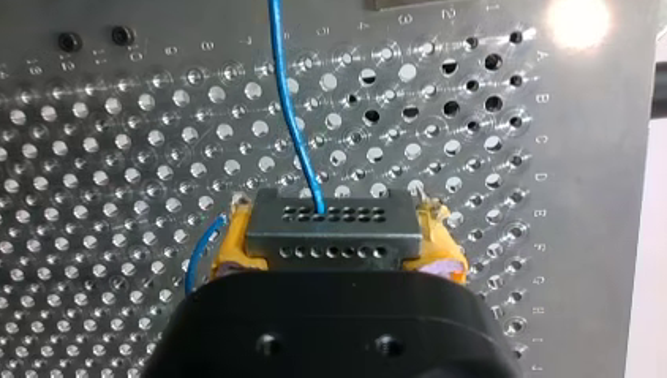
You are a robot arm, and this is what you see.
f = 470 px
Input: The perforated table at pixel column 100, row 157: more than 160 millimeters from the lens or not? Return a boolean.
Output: true
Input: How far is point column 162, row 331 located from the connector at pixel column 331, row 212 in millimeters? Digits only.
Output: 255
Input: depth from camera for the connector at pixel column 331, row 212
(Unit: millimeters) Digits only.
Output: 124
